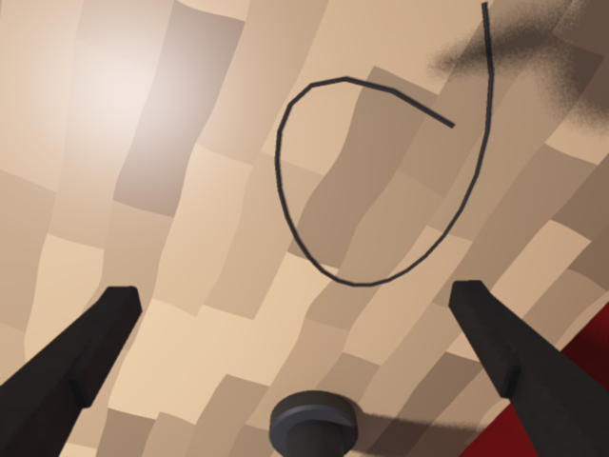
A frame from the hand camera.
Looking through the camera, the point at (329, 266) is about 0.33 m away.
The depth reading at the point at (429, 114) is 0.27 m.
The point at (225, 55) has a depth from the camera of 0.26 m.
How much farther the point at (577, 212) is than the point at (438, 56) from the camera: 0.05 m.
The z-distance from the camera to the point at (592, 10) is 0.25 m.
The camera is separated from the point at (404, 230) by 0.32 m.
